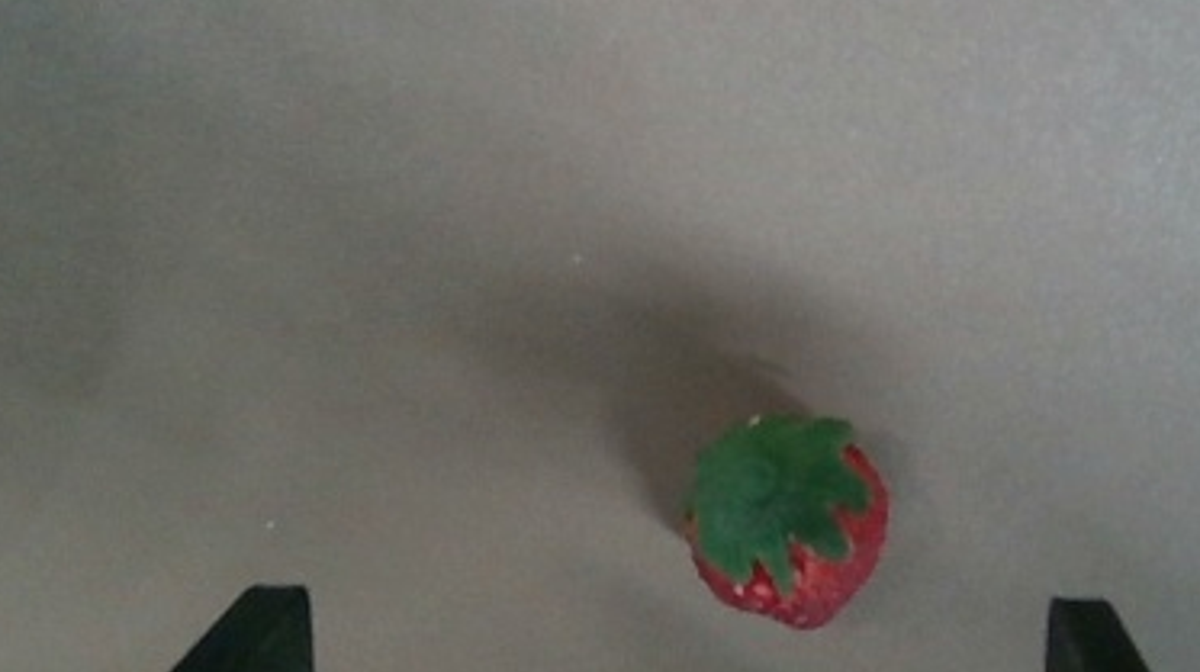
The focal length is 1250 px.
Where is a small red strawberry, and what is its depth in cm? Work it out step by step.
Position in the image: (789, 506)
Edges: (754, 610), (817, 420)
Size in pixels = sqrt((817 - 754)^2 + (610 - 420)^2) = 200 px
Physical size: about 2.9 cm
Distance from the camera = focal length * physical size / size in pixels = 1250 * 2.9 / 200 = 18.1 cm
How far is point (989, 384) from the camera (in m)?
0.20
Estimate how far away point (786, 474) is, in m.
0.18
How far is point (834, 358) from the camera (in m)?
0.20
